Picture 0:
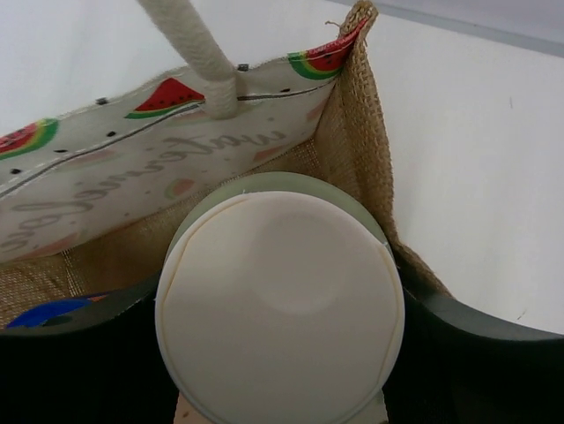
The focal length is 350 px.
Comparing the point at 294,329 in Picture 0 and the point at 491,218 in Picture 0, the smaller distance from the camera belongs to the point at 294,329 in Picture 0.
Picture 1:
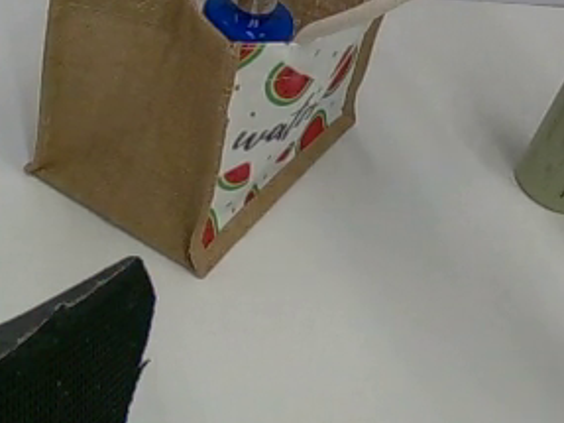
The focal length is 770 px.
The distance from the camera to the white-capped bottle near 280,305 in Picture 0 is 7.9 cm.
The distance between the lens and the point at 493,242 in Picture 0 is 25.9 cm.
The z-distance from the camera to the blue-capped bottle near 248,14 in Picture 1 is 45.3 cm.
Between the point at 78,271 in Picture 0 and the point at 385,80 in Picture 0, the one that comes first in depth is the point at 78,271 in Picture 0.
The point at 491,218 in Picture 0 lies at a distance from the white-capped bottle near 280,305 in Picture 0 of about 24.3 cm.
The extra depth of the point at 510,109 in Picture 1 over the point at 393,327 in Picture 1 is 22.1 cm.
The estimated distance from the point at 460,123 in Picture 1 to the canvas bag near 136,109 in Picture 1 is 32.6 cm.
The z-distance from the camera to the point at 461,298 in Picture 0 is 25.2 cm.
